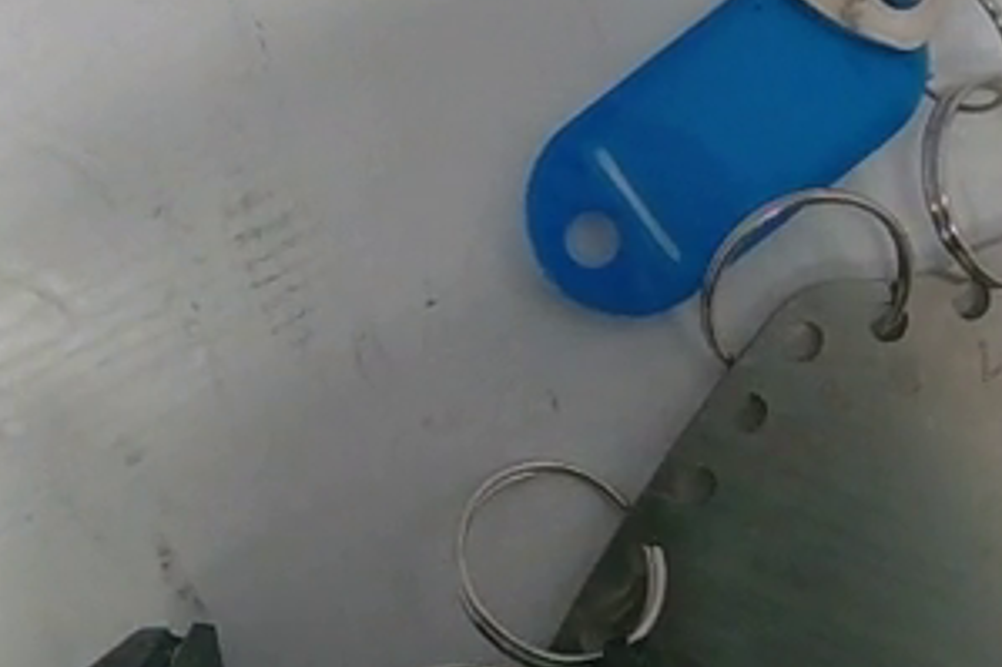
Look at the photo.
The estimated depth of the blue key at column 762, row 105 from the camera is 6.0 in.
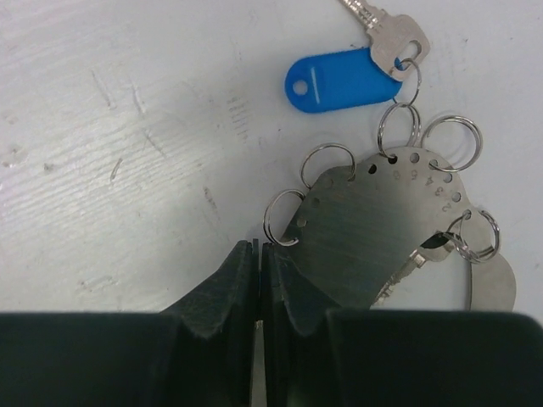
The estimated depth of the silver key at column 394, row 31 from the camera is 5.8 in.
